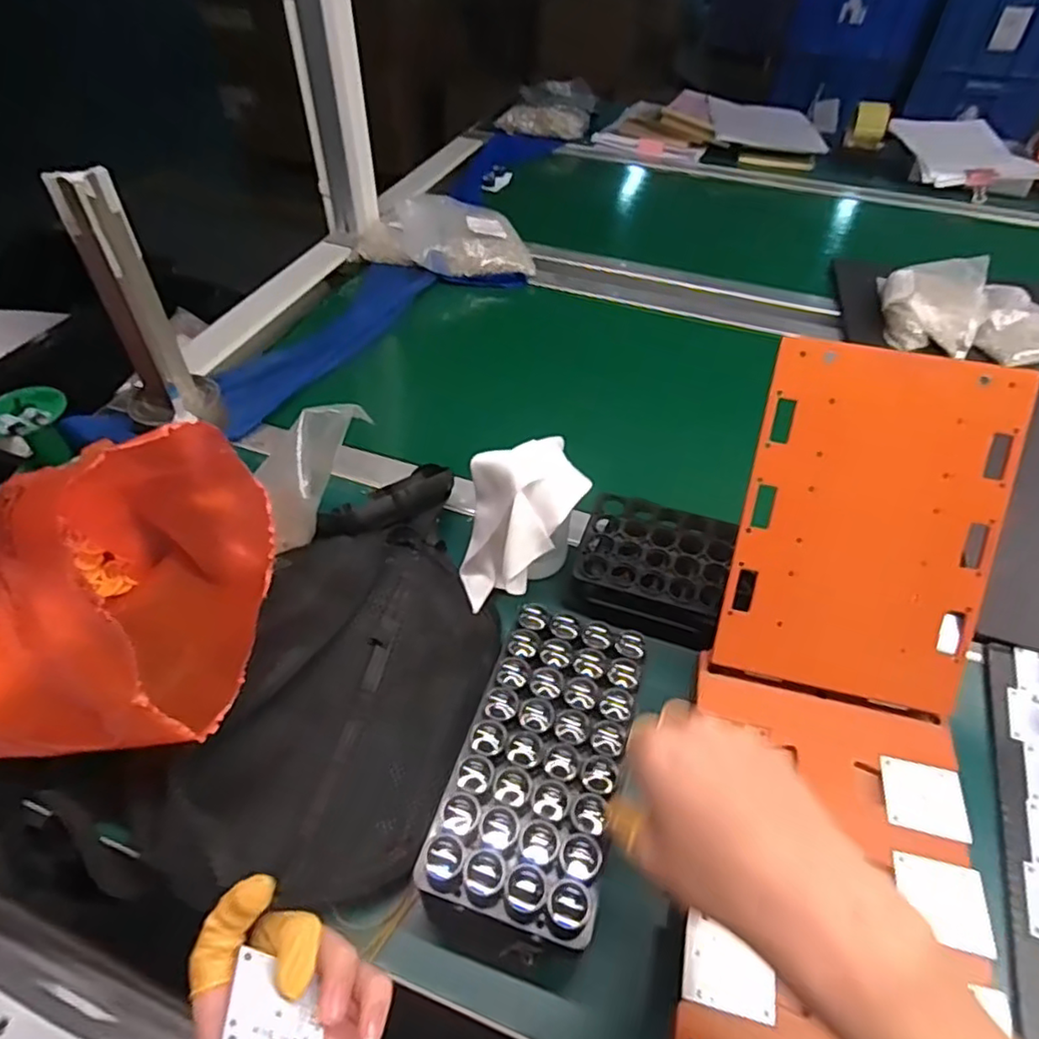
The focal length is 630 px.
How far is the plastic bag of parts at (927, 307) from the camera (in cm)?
83.0
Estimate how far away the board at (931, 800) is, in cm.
40.4
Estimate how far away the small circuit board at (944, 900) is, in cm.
36.5
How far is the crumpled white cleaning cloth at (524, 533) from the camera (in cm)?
51.5
